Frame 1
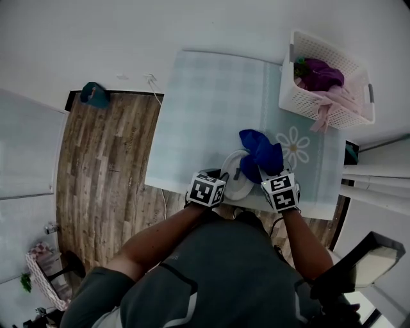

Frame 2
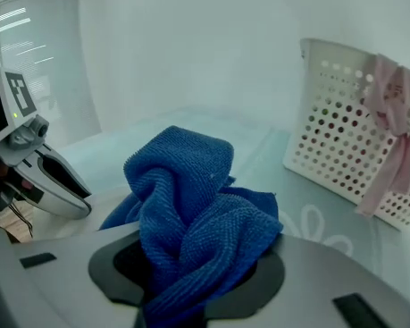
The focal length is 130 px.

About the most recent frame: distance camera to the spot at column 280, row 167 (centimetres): 26.1
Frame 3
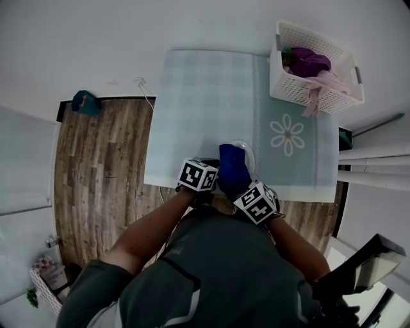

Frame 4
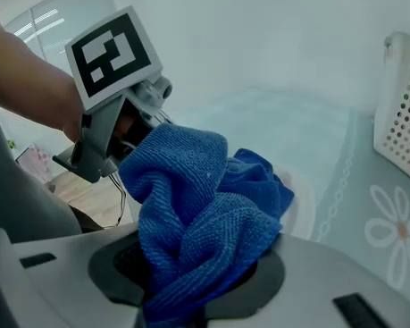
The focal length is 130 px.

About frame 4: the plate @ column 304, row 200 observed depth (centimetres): 15.9
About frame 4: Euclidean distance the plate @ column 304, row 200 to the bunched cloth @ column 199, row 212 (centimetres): 15.8
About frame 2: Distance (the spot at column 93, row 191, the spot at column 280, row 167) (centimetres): 35.1
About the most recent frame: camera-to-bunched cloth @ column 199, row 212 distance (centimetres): 7.8
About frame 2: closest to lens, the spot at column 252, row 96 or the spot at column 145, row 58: spot at column 252, row 96
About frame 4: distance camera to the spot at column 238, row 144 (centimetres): 25.5
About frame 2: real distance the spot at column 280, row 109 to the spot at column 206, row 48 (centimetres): 38.1
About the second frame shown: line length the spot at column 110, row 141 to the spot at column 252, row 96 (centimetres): 48.8
